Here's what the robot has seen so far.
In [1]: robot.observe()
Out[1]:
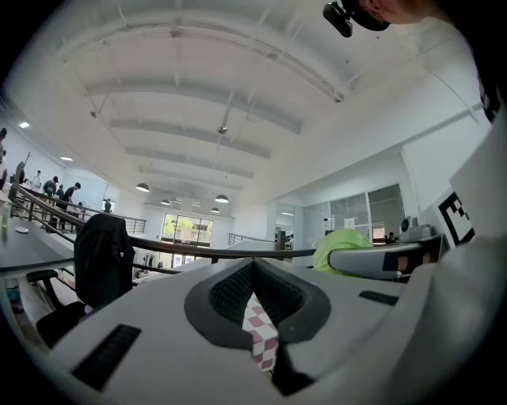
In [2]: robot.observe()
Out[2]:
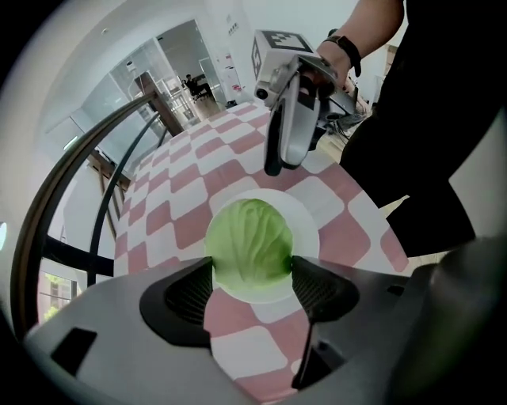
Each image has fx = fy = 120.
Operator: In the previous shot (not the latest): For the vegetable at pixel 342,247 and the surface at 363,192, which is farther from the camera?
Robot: the surface at 363,192
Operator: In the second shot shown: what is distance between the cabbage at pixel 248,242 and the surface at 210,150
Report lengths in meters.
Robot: 0.3 m
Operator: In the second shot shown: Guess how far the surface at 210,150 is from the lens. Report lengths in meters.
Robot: 0.3 m
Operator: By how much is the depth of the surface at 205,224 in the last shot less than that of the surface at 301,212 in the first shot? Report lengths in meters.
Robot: 4.3 m
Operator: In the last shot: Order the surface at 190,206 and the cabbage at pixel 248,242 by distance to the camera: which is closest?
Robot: the cabbage at pixel 248,242
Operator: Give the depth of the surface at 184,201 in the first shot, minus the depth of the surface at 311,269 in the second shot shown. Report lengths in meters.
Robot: 5.9 m
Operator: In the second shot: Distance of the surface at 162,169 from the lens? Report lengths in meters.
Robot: 0.3 m
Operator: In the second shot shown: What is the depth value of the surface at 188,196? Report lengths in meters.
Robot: 0.2 m
